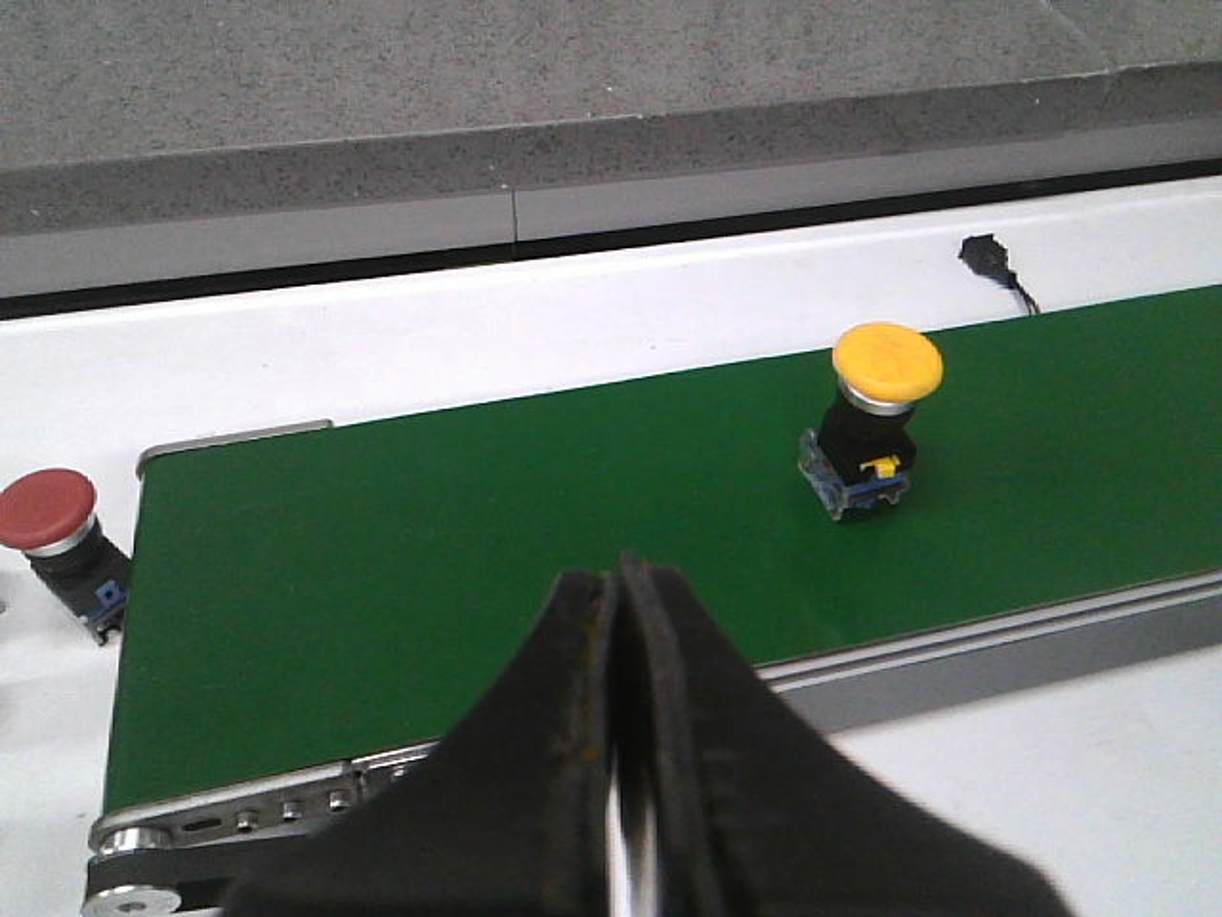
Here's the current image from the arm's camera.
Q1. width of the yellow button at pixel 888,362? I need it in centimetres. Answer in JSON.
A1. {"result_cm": 3.6}

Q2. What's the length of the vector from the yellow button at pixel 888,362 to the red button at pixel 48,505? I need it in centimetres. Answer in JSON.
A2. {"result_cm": 32.0}

